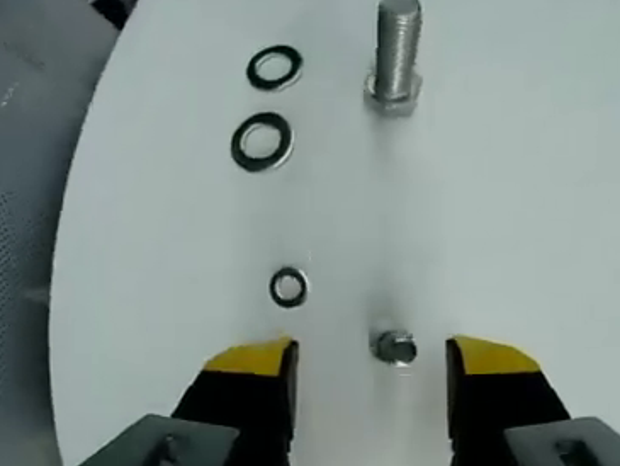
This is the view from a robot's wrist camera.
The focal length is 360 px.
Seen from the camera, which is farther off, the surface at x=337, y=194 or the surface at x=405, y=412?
The surface at x=337, y=194

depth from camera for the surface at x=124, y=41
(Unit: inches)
9.5 inches

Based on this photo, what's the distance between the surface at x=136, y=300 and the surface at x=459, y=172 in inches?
7.3 inches

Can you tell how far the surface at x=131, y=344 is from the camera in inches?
6.9 inches

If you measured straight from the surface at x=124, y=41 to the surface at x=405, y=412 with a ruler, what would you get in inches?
12.7 inches

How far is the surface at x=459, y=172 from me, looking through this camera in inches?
6.7 inches

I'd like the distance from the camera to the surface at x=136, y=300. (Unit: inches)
7.1 inches

